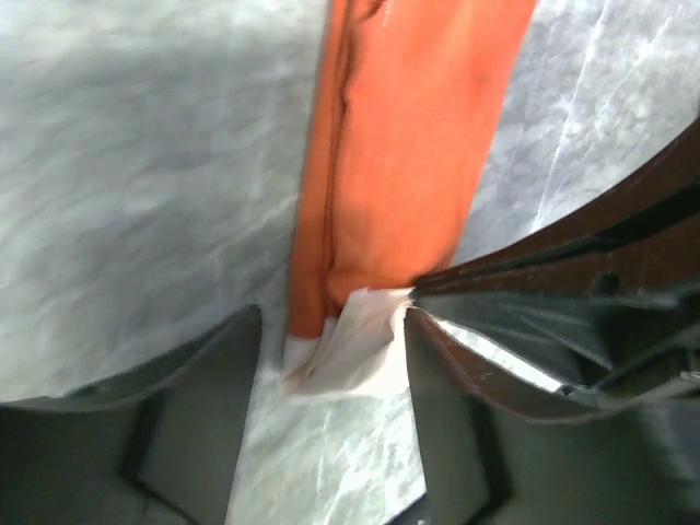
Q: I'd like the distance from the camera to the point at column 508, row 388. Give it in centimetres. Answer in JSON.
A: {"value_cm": 8.0}
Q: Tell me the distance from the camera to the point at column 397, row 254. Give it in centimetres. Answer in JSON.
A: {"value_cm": 17.0}
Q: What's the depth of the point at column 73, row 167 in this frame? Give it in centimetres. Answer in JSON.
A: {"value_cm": 10.8}
